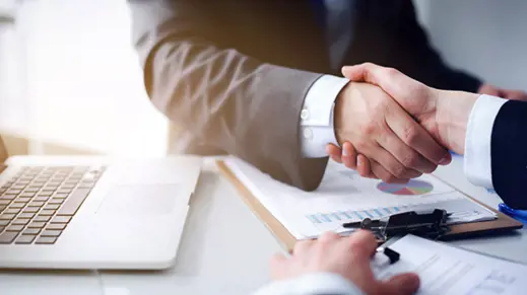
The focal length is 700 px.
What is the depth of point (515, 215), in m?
0.694
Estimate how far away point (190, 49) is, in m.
0.862
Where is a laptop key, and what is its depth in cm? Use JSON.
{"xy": [73, 202], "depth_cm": 69.6}
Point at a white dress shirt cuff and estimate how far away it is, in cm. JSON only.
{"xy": [480, 140], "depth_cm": 64.9}
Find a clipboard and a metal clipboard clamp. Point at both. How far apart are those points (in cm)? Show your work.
Clipboard: pixel (289, 239), depth ≈ 63.8 cm
Metal clipboard clamp: pixel (406, 224), depth ≈ 63.6 cm
Gap in the image plane ≈ 10.7 cm
Depth gap = 63.8 − 63.6 = 0.2 cm
Distance = √(gap in the image plane² + depth gap²) = √(10.7² + 0.2²) = 10.7 cm
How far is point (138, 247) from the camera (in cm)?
60.9
